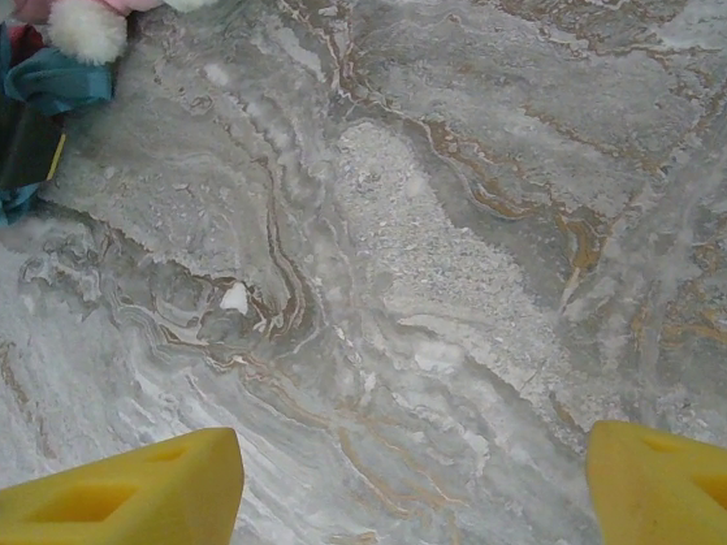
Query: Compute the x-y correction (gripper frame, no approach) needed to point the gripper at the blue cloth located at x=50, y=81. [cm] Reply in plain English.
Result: 28.1 centimetres to the left and 2.9 centimetres up, then it's aligned.
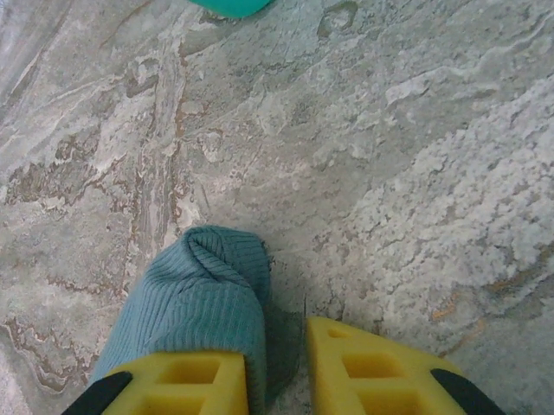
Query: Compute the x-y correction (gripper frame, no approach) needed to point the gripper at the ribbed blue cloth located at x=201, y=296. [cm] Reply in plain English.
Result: 1.9 centimetres to the left and 2.0 centimetres up, then it's aligned.
